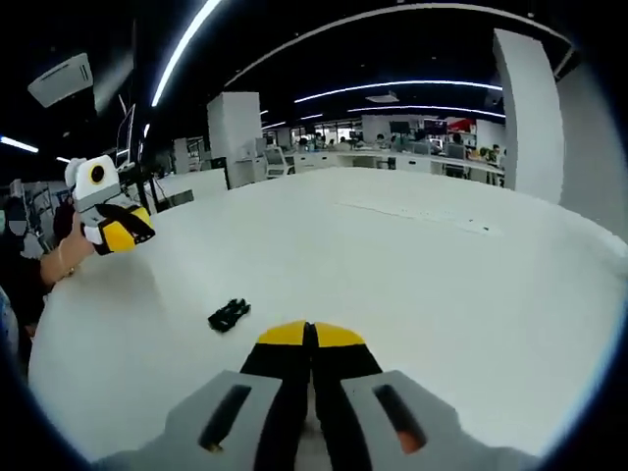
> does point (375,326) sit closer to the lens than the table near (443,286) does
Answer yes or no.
Yes.
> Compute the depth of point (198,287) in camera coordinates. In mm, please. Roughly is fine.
Approximately 201 millimeters.
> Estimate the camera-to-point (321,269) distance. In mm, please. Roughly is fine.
Approximately 218 millimeters.
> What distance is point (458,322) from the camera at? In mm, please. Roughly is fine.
Approximately 130 millimeters.
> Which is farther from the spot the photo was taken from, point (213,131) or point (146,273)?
Point (213,131).
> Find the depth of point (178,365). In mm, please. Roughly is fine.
Approximately 112 millimeters.
